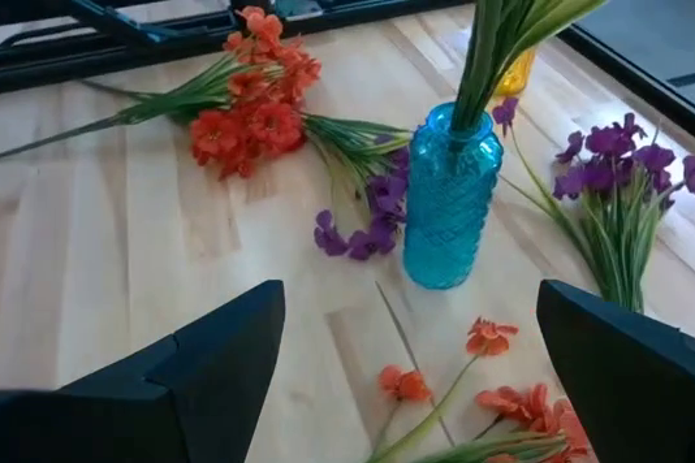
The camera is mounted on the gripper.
Prompt: Suppose a hand presses on the camera-view left side of the yellow vase and shoves it sideways; will the yellow vase go away from the gripper or toward the gripper?
Response: Away from the gripper

Prompt: If you rotated the image a full 360 degrees, which side of the red flower @ (490, 340) would the purple blossom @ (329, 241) be on, left or right?
Response: Left

Prompt: A rangefinder aimed at the yellow vase accidentally measured the red flower @ (490, 340) instead. Is the resulting reading for the yellow vase too low or too high?
Response: Too low

Prompt: If the camera moved only as far as the yellow vase is away, would it still fall short of the red flower @ (490, 340)?
Response: No

Prompt: Which is nearer the left edge of the frame, the purple blossom or the red flower @ (490, 340)?
Response: The purple blossom

Prompt: For the yellow vase to be deleted by the crop, which half of the frame should be trimmed off, right or left?
Response: Right

